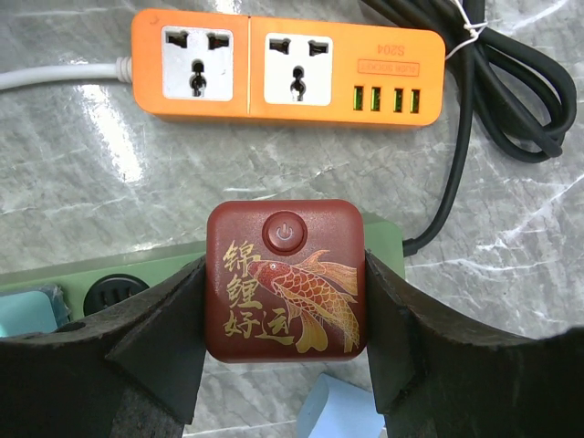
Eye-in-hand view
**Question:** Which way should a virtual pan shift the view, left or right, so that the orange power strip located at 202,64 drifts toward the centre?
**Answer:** left

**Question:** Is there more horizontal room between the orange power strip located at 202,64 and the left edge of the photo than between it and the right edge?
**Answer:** no

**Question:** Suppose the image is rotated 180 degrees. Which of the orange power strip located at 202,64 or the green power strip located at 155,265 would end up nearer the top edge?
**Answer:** the green power strip

